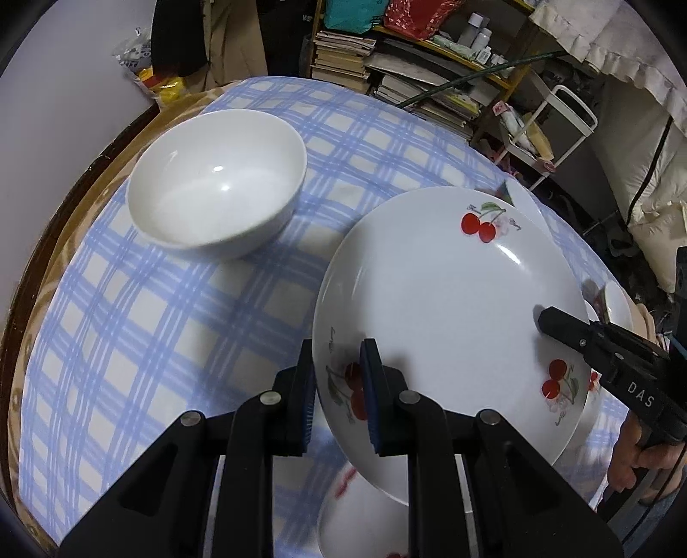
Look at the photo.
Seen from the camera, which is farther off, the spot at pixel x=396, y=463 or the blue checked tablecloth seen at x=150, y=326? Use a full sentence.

Of the spot at pixel x=396, y=463 and the blue checked tablecloth seen at x=150, y=326, the one sitting further away is the blue checked tablecloth seen at x=150, y=326.

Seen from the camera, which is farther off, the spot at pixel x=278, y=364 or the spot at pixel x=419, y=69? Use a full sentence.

Of the spot at pixel x=278, y=364 and the spot at pixel x=419, y=69, the one sitting further away is the spot at pixel x=419, y=69.

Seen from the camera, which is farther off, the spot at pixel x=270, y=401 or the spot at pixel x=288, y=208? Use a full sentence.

Of the spot at pixel x=270, y=401 and the spot at pixel x=288, y=208, the one sitting further away is the spot at pixel x=288, y=208.

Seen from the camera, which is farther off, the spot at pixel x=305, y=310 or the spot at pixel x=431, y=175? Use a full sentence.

Of the spot at pixel x=305, y=310 and the spot at pixel x=431, y=175, the one sitting further away is the spot at pixel x=431, y=175.

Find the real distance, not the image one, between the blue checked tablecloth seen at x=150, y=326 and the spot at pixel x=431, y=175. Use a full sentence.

In the real scene, the blue checked tablecloth seen at x=150, y=326 and the spot at pixel x=431, y=175 are separated by 31.6 centimetres, point to point.

